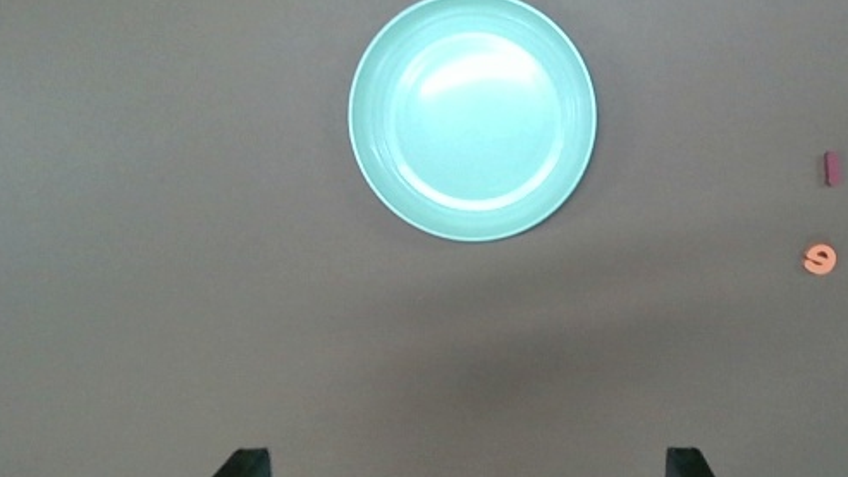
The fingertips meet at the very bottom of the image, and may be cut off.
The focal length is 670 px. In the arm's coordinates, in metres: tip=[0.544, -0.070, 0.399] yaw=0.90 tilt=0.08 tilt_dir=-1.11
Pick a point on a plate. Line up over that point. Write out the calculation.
Plate: pixel (470, 116)
Where the gripper would land: (516, 210)
Error right in the picture ≈ -0.037 m
Error up in the picture ≈ 0.078 m
Picture right, in the arm's axes = (cos(yaw), sin(yaw)) = (cos(0.90), sin(0.90)) = (0.622, 0.783)
Picture up, in the arm's axes = (-sin(yaw), cos(yaw)) = (-0.783, 0.622)
Move = error right × picture right + error up × picture up = -0.037 × (0.622, 0.783) + 0.078 × (-0.783, 0.622) = (-0.084, 0.020) m
Target = tip + move = (0.544, -0.070) + (-0.084, 0.020) = (0.460, -0.050) m
Distance to move = √((-0.084)² + 0.020²) = 0.086 m
Lined up to begin with (within 0.02 m)? 0.086 ≥ 0.02, so no
